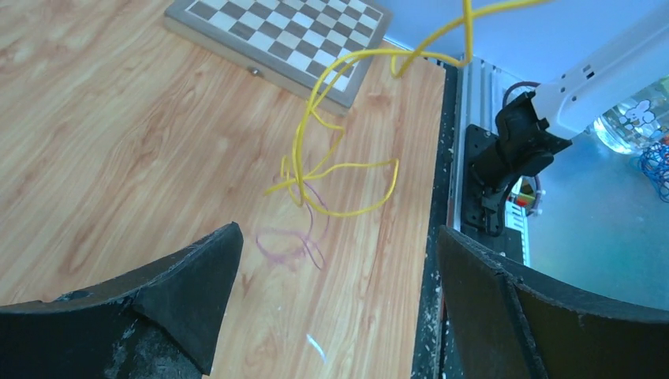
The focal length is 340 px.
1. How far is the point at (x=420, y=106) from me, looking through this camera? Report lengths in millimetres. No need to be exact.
586
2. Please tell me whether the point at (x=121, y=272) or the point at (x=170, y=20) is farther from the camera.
point at (x=170, y=20)
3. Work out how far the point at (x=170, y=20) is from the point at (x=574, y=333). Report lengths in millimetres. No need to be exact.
567
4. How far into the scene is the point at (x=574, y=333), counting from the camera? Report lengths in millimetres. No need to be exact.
62
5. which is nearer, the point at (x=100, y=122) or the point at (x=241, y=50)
point at (x=100, y=122)
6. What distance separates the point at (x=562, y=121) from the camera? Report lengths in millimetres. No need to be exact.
393
